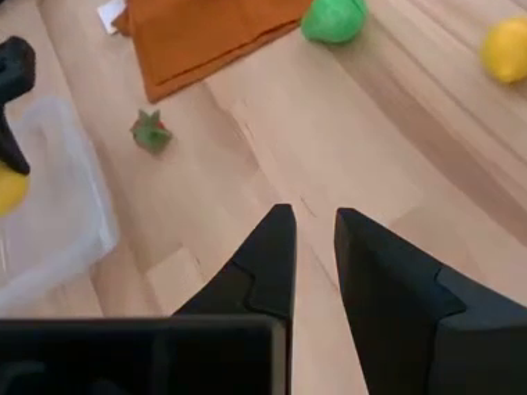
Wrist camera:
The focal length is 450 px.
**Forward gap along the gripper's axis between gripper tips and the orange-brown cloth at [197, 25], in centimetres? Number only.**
40.7

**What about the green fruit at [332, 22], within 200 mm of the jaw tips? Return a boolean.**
false

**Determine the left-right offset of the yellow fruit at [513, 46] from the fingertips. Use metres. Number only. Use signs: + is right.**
0.171

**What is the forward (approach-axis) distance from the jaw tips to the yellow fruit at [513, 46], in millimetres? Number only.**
235

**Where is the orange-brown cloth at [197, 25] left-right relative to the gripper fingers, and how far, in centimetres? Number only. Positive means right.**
-8.1

